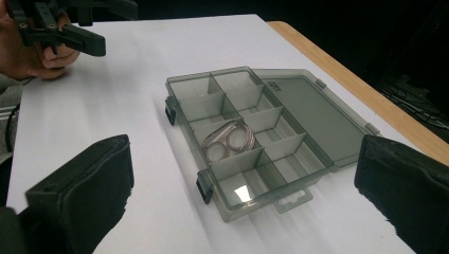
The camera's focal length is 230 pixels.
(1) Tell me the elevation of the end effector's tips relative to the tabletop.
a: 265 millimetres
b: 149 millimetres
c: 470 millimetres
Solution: b
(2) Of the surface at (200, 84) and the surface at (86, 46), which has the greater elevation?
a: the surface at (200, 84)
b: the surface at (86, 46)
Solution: b
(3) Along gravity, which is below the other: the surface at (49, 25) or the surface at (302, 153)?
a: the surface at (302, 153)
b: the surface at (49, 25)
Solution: a
